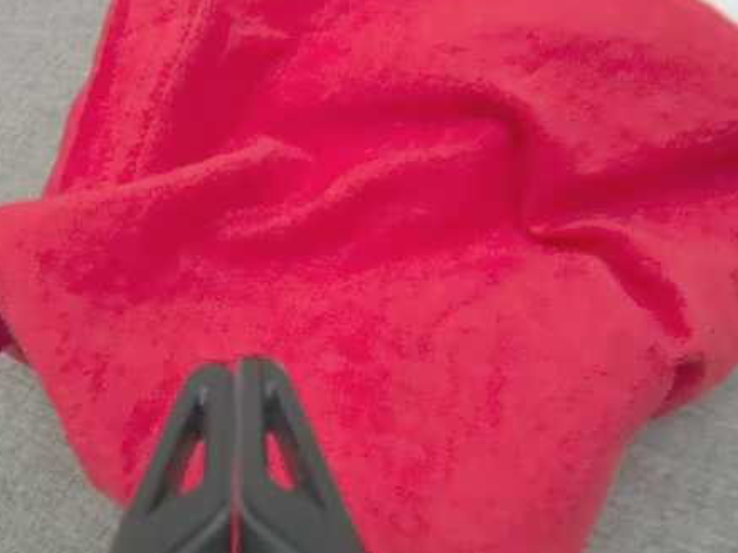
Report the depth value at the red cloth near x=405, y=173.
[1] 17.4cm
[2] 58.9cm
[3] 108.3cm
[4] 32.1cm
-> 1
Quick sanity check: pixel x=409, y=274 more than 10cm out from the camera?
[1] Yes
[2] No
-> 1
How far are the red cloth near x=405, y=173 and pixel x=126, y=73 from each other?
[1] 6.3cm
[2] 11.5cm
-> 1
